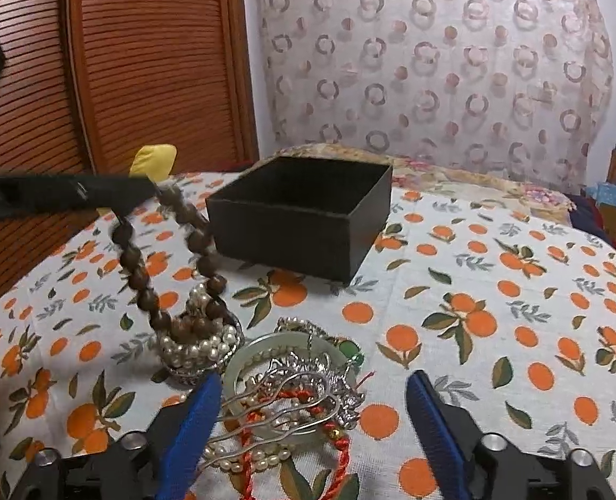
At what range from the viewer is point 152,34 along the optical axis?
2.715 ft

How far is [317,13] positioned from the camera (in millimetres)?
1763

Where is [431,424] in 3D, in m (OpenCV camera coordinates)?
(0.037, 0.051, 0.083)

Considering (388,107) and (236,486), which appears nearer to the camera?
(236,486)

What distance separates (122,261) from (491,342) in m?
0.229

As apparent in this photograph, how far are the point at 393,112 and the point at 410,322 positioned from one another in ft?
6.677

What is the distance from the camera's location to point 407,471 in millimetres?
123

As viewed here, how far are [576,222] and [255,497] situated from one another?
1.293 metres

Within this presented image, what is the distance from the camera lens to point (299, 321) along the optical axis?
8.33 inches

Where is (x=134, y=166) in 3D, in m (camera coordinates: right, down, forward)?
(-0.371, -0.191, 0.625)

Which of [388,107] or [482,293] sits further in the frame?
[388,107]

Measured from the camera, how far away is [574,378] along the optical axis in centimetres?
14.8

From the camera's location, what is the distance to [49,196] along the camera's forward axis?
104mm

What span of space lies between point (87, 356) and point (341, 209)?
278mm

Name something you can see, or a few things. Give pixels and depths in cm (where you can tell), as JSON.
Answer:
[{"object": "counter", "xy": [528, 360], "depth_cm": 16.8}, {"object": "bead string", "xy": [145, 275]}]

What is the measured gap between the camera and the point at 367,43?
1771mm

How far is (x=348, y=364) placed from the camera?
0.558ft

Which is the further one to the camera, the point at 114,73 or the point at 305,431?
the point at 114,73
